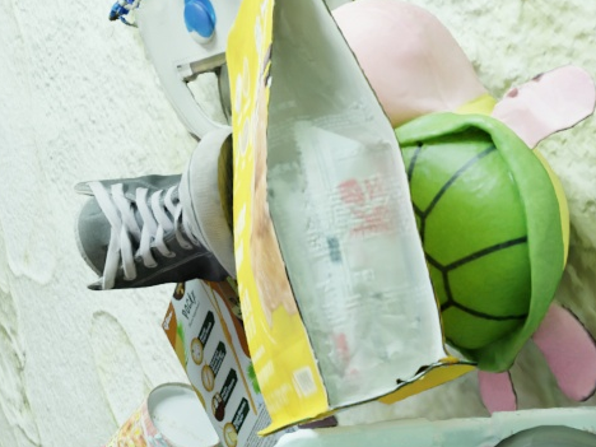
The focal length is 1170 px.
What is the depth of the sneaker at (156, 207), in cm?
76.2
